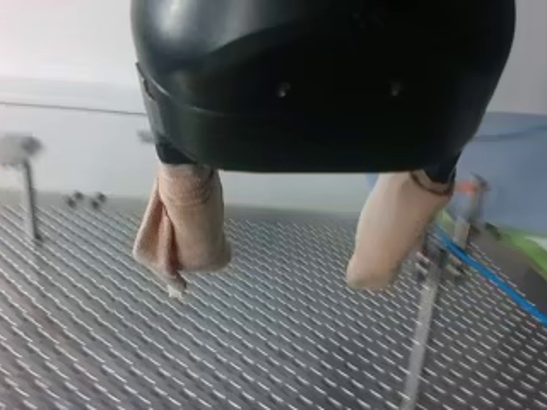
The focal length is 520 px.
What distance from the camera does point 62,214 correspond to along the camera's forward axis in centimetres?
63.5

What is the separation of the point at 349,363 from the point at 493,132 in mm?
852

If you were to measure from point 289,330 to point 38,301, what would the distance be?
218 mm

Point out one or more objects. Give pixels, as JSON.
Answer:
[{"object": "thin blue cable", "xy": [530, 306]}]

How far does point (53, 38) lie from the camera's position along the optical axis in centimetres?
128.6

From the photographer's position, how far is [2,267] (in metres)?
0.496

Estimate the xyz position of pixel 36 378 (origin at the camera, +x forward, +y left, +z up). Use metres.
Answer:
(0.354, 0.164, -0.120)

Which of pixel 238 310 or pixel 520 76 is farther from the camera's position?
pixel 520 76

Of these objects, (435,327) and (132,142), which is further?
(132,142)

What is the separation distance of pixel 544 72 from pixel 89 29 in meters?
1.140

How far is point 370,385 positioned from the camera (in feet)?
1.237

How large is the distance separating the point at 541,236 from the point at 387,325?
38.7 centimetres

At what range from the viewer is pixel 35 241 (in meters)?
0.554

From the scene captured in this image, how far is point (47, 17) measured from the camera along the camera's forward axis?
4.158 feet

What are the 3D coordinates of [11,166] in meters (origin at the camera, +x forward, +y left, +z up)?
(0.481, 0.244, 0.036)

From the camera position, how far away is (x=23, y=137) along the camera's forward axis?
0.493m

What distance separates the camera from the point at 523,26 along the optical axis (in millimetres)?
1278

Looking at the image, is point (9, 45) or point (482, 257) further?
point (9, 45)
